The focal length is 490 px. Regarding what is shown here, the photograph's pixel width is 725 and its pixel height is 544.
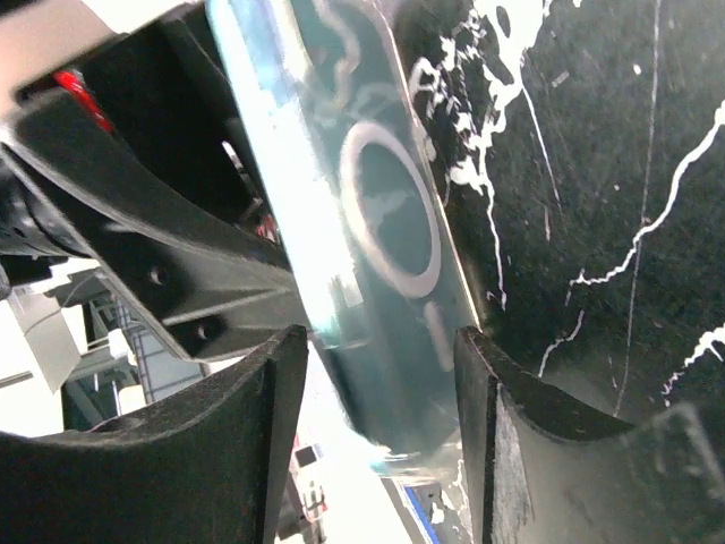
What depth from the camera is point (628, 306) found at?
11.5 cm

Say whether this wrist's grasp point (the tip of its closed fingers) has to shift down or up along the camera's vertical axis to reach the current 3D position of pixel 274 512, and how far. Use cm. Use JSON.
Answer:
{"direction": "down", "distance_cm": 3.3}

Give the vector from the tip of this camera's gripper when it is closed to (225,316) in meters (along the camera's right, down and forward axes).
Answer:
(-0.057, -0.002, 0.043)

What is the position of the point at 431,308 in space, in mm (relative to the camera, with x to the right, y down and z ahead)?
(20, 11, 142)

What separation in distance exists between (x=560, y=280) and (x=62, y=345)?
124.4cm

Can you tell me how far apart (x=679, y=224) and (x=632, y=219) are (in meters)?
0.011

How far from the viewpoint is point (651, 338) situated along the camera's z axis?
111 mm

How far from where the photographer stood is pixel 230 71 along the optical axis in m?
0.133

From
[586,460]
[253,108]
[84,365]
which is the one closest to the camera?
[586,460]

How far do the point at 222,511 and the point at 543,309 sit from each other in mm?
106

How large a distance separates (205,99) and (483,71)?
0.359 ft

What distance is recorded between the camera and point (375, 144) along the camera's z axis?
137mm

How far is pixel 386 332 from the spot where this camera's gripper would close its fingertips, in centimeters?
1.5

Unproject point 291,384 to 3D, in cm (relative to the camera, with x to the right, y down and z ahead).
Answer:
(-1.8, 2.9, 12.6)

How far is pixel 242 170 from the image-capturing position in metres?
0.216

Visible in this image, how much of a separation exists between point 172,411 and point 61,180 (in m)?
0.088

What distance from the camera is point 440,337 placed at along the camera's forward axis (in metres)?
0.142

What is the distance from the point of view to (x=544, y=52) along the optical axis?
0.385 feet

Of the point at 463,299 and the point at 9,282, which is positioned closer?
the point at 463,299

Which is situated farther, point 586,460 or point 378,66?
point 378,66

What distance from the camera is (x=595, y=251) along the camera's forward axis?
0.120m

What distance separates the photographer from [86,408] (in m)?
2.872

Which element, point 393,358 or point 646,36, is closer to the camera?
point 646,36

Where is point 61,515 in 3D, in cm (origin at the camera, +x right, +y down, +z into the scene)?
(-2.8, 2.3, 4.7)

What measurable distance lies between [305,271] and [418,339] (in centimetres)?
3.7

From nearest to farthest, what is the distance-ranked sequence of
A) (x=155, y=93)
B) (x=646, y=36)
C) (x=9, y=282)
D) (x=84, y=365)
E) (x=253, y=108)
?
1. (x=646, y=36)
2. (x=253, y=108)
3. (x=155, y=93)
4. (x=9, y=282)
5. (x=84, y=365)

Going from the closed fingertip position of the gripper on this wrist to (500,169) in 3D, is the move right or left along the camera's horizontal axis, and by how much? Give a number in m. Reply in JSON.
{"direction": "right", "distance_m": 0.037}
